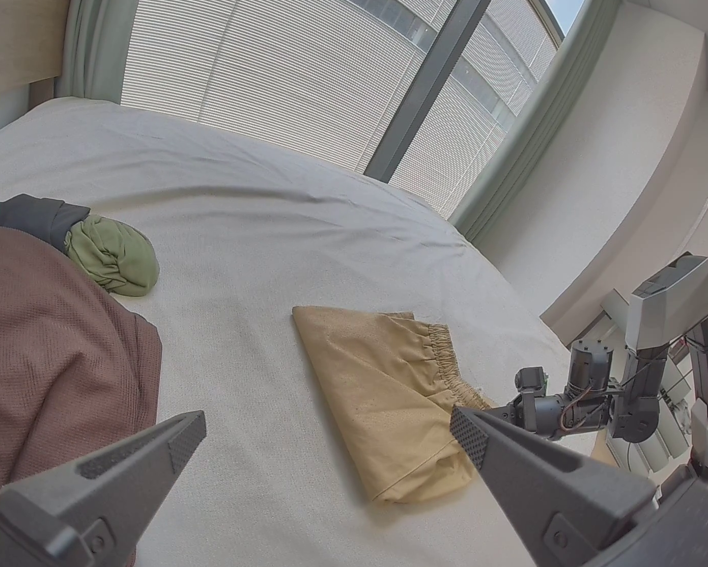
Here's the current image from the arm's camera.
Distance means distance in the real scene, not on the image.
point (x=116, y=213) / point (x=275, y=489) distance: 17 inches
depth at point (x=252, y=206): 20 inches
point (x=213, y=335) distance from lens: 11 inches
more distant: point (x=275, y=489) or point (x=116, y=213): point (x=116, y=213)
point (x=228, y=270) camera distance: 14 inches
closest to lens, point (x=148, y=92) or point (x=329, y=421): point (x=329, y=421)
